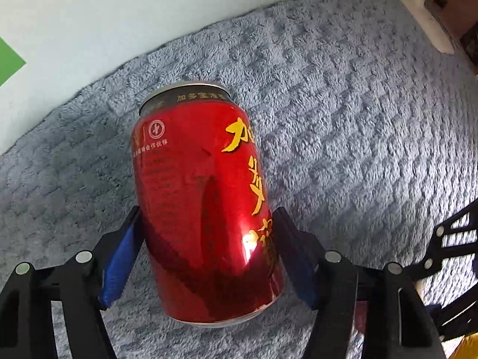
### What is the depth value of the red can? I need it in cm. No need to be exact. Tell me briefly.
That's 8 cm.

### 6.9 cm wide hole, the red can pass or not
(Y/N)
Y

